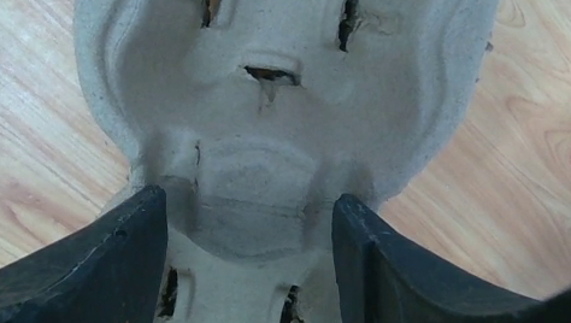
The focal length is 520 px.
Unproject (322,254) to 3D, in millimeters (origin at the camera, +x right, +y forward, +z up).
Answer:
(13, 187, -33)

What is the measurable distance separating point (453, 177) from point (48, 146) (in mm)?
176

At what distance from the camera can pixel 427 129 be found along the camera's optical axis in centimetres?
14.2

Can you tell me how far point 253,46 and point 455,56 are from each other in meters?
0.07

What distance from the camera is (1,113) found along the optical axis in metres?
0.21

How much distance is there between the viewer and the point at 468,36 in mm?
136

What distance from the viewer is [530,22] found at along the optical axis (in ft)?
0.72

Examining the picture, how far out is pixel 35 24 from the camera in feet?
0.65

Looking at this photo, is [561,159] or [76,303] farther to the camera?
[561,159]

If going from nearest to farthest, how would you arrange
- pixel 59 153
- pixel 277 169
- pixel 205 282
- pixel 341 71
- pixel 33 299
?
pixel 33 299, pixel 277 169, pixel 341 71, pixel 205 282, pixel 59 153

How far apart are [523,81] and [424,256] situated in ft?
0.52

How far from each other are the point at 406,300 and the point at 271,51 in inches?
4.45

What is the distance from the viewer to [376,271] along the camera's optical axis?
9.1 cm

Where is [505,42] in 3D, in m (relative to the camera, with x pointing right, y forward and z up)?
(0.094, 0.221, 0.051)

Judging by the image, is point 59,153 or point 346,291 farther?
point 59,153

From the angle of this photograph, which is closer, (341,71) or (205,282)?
(341,71)

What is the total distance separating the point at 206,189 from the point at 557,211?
17.9 centimetres

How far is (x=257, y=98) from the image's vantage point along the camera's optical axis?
0.17m

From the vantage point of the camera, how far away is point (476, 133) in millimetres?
230

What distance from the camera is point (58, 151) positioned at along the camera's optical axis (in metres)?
0.21

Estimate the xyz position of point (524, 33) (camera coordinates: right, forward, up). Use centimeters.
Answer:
(10.2, 22.1, 5.5)

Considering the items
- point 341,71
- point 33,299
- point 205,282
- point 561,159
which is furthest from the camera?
point 561,159

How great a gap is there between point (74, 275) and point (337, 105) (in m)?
0.10
